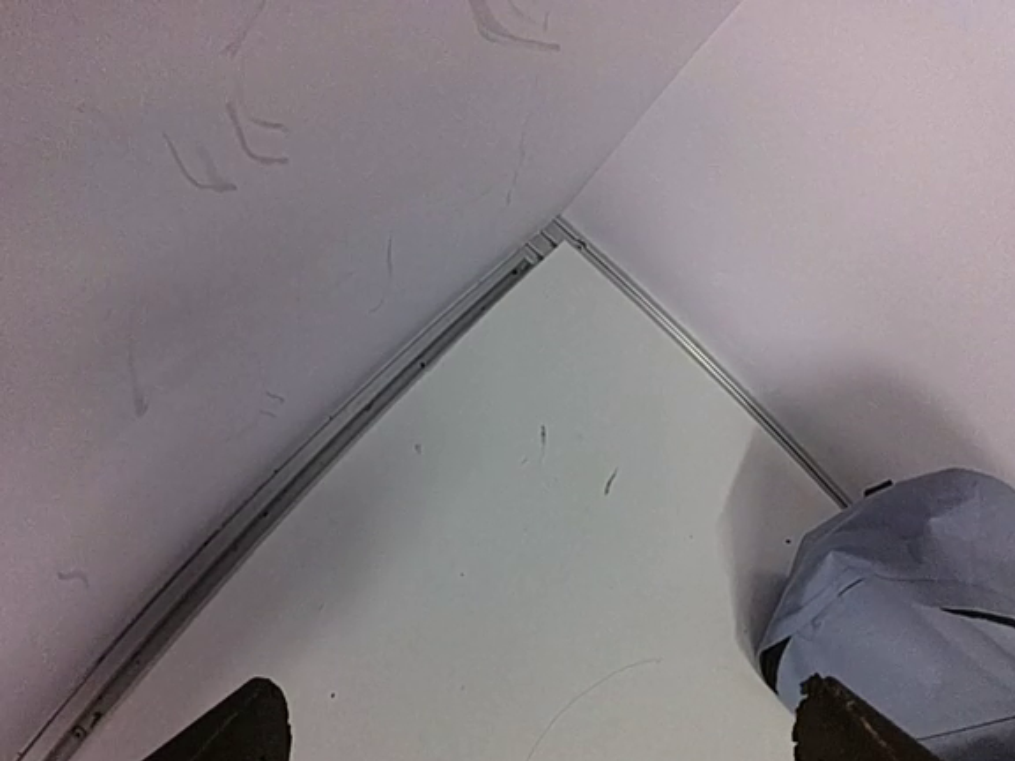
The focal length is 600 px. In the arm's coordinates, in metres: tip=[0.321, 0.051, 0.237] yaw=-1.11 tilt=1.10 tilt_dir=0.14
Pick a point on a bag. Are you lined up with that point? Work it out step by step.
Bag: pixel (961, 619)
Going straight down, the gripper lands at: (305, 721)
Error right in the picture ≈ 0.333 m
Error up in the picture ≈ 0.045 m
Picture right, in the arm's axes = (cos(yaw), sin(yaw)) = (cos(-1.11), sin(-1.11)) = (0.445, -0.896)
Picture up, in the arm's axes = (-sin(yaw), cos(yaw)) = (0.896, 0.445)
Move = error right · picture right + error up · picture up = 0.333 · (0.445, -0.896) + 0.045 · (0.896, 0.445) = (0.189, -0.278) m
New position = tip + move = (0.321, 0.051) + (0.189, -0.278) = (0.510, -0.227) m
Length of the move = √(0.189² + (-0.278)²) = 0.336 m
Lined up (within 0.02 m)? 0.336 ≥ 0.02, so no
